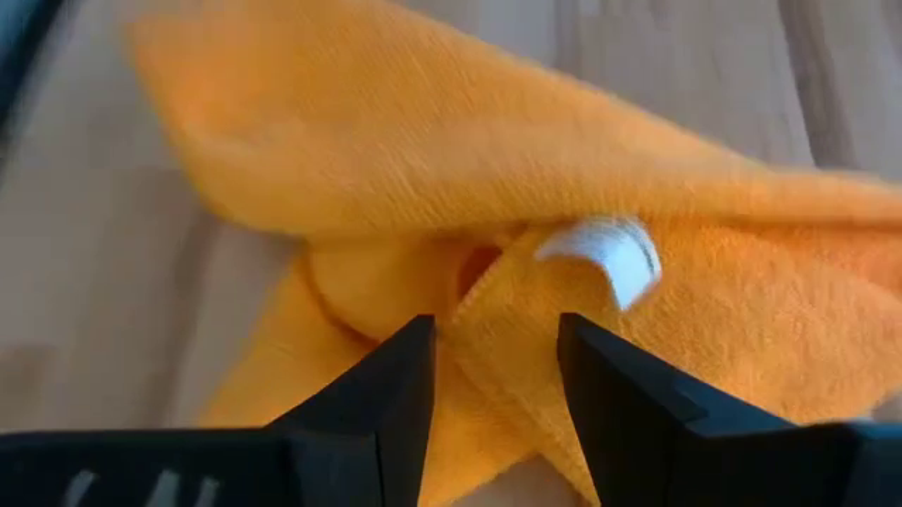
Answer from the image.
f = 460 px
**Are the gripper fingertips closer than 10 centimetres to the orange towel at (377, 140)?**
Yep

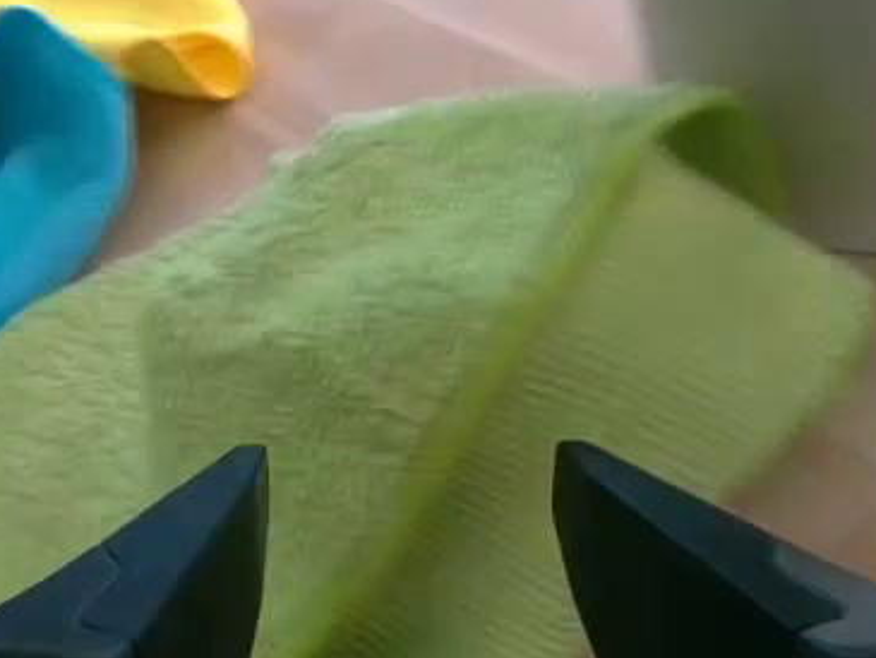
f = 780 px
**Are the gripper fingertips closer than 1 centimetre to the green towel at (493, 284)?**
Nope

